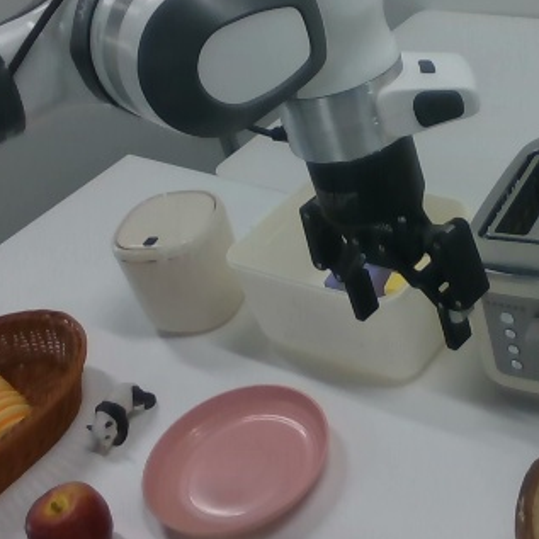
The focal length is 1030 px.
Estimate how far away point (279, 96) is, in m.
0.590
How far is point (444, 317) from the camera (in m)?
0.723
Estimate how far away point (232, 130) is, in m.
0.590
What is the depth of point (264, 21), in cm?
56.2
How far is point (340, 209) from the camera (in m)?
0.686
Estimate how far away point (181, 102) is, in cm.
56.0
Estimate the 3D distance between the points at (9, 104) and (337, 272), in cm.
27.2
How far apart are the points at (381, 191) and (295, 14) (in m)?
0.147
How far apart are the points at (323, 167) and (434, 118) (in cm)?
8.2
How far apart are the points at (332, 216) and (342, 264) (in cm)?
7.2
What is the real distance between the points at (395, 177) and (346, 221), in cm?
4.6
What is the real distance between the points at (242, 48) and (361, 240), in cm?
20.9
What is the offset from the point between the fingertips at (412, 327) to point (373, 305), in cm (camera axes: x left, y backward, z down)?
3.0, -2.8, -1.4
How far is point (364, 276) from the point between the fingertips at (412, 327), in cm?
5.4
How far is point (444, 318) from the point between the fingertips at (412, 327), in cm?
5.7
